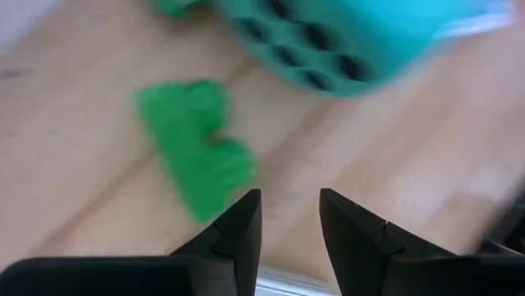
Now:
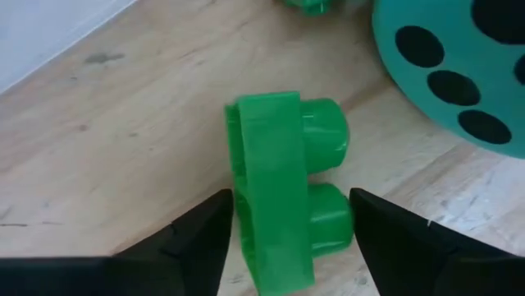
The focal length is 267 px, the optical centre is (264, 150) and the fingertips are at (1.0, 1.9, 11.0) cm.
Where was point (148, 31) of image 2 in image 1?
[49, 47]
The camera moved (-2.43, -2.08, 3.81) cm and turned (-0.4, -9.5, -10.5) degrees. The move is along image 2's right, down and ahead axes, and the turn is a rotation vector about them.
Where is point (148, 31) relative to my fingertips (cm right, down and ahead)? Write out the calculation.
In image 1: (49, 47)
Lens distortion: small, but the shift is too small to rely on once the turn is undone
Depth by eye ~ 10.1 cm
Right of the camera = (x - centre x) * depth / focal length = (148 - 264) * 10.1 / 267 = -4.4 cm
Down from the camera = (y - centre y) * depth / focal length = (31 - 150) * 10.1 / 267 = -4.5 cm
From the fingertips = (right, down, depth) - fingertips = (-4.4, -4.5, 10.1) - (1.0, 1.9, 11.0) = (-5.4, -6.4, -0.9) cm
Would the fingertips close on that exact spot? no
